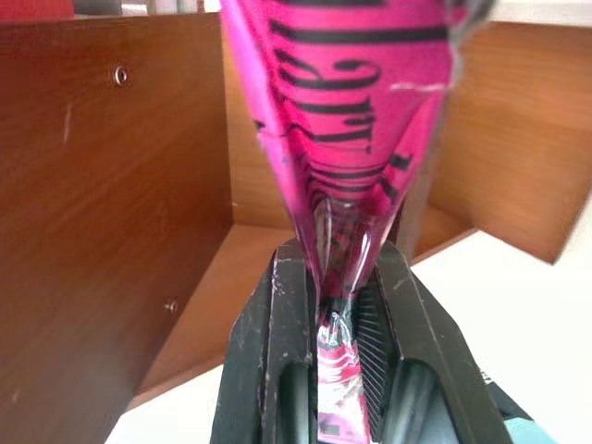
[request] Could you check which is nearer to the camera, the spot at (44, 131) or the spot at (345, 383)?
[reply] I'd say the spot at (345, 383).
[request] For the log: distance between the spot at (372, 225) and the spot at (44, 131)?
[reply] That's roughly 14.4 centimetres.
[request] Is it the spot at (154, 386) or the spot at (246, 311) that's farther from the camera?
[reply] Farther: the spot at (154, 386)
[request] Does the camera see the spot at (91, 117) at a greater distance than the spot at (337, 212)? (yes/no)
[reply] Yes.
[request] what depth is the spot at (372, 225) at
[reply] 6.3 centimetres or so.
